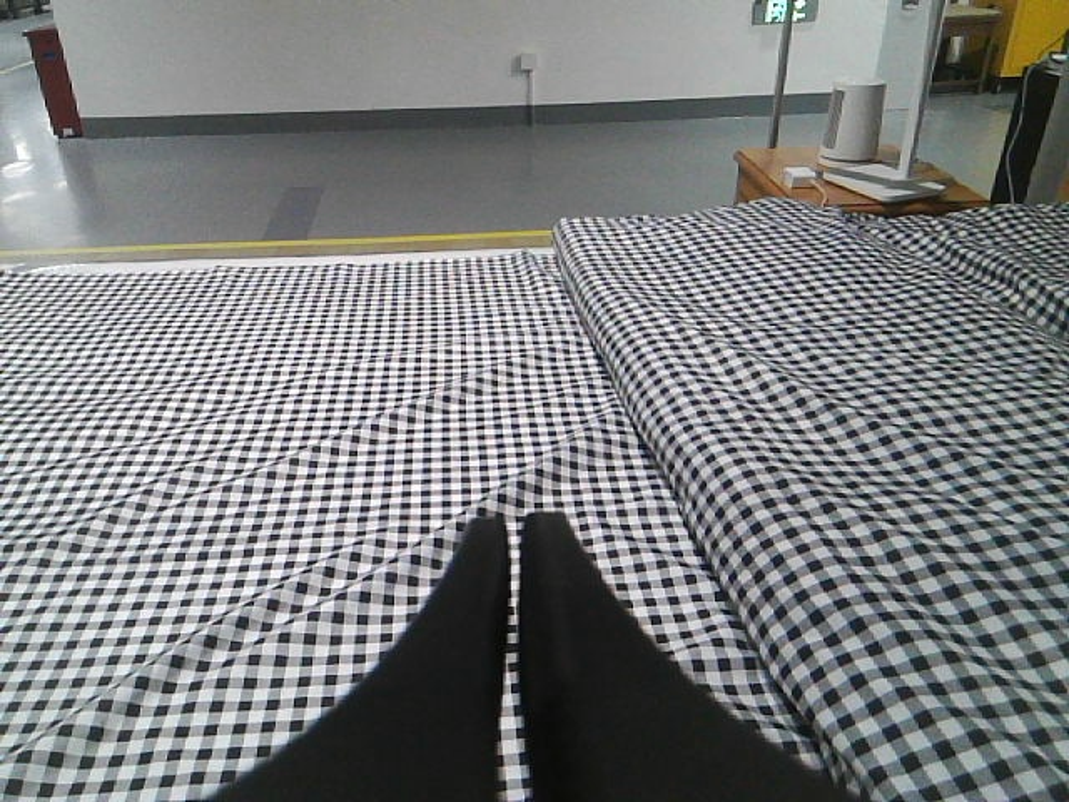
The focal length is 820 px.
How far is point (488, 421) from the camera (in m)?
0.989
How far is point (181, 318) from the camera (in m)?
1.284
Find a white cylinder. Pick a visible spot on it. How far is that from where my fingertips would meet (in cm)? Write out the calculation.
Where the fingertips would meet: at (517, 570), depth ≈ 12.0 cm
White cylinder: at (856, 116), depth ≈ 189.8 cm
Forward = object depth − fingertip depth = 189.8 − 12.0 = 177.8 cm
Right of the fingertips ≈ 77.5 cm
Down from the fingertips ≈ -59.6 cm
Distance = √(forward² + right² + down²) = √(177.8² + 77.5² + (-59.6)²) = 202.9 cm
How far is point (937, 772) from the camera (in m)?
0.490
